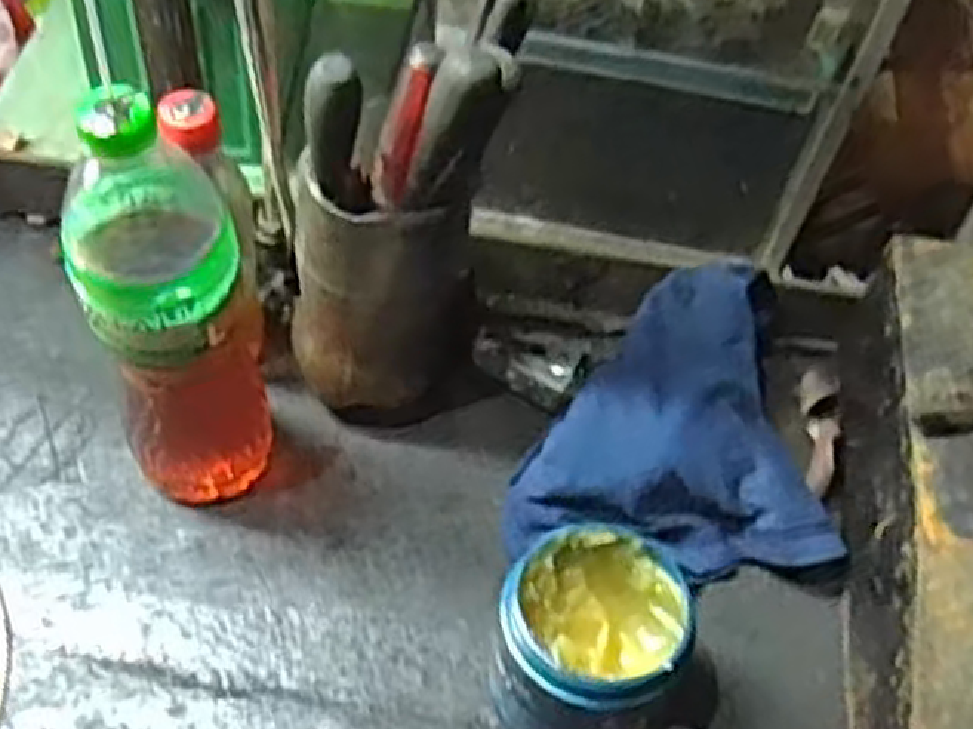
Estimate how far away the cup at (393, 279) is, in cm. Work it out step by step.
Opposite edges: (304, 165), (412, 421)
Real size ≈ 15.8 cm
Size in pixels = sqrt((412 - 304)^2 + (421 - 165)^2) = 278 px
Focal length ≈ 1190 px
Depth = focal length * real size / size in pixels = 1190 * 15.8 / 278 = 67.6 cm
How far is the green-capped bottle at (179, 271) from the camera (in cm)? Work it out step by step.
Opposite edges: (92, 91), (245, 494)
Real size ≈ 21.7 cm
Size in pixels = sqrt((245 - 92)^2 + (494 - 91)^2) = 431 px
Depth = focal length * real size / size in pixels = 1190 * 21.7 / 431 = 59.9 cm
